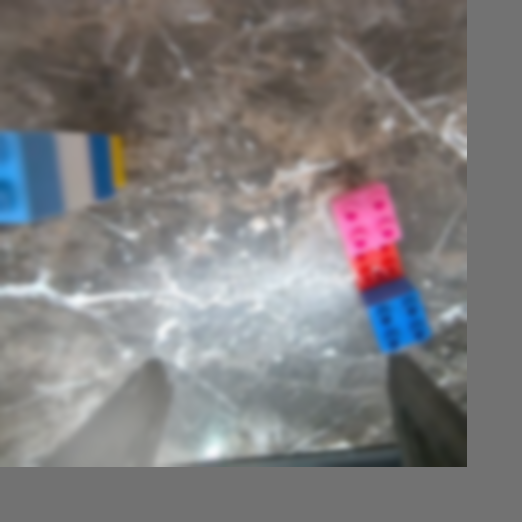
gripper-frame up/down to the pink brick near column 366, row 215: up 0.010 m
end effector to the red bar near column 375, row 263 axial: 0.093 m
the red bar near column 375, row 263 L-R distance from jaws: right 0.063 m
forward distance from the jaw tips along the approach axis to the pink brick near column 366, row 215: 0.084 m
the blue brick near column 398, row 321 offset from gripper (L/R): right 0.073 m
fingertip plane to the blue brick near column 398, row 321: 0.068 m
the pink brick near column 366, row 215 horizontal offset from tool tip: right 0.050 m
